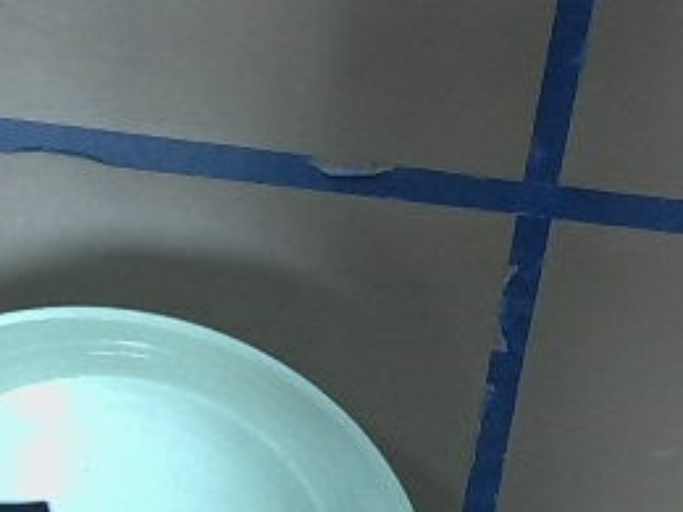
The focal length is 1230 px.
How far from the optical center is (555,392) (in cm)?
35.9

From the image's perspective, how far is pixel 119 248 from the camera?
0.343 metres

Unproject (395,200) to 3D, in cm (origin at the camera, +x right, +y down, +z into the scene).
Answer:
(1.5, -1.5, 34.0)

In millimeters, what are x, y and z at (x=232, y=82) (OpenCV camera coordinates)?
(-29, -47, 329)

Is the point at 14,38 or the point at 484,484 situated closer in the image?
the point at 14,38

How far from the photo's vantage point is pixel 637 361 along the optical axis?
356 millimetres

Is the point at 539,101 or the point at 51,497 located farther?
the point at 51,497

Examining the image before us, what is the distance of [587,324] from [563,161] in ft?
0.160

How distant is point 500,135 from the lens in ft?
1.098

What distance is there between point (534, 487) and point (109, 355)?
0.132 metres

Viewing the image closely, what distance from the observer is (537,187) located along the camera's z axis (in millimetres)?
339

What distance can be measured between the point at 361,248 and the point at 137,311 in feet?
0.217

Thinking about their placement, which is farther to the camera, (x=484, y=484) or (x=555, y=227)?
(x=484, y=484)

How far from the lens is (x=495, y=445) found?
0.364 metres

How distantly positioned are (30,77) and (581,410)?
0.599 ft

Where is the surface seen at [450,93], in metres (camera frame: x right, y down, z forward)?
(0.029, -0.044, 0.331)

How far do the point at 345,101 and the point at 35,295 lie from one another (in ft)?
0.340

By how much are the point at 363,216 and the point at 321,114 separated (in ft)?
0.102

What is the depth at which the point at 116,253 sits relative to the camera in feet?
1.125

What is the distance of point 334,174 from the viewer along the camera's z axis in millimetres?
337

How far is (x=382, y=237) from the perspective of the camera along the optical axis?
13.50 inches
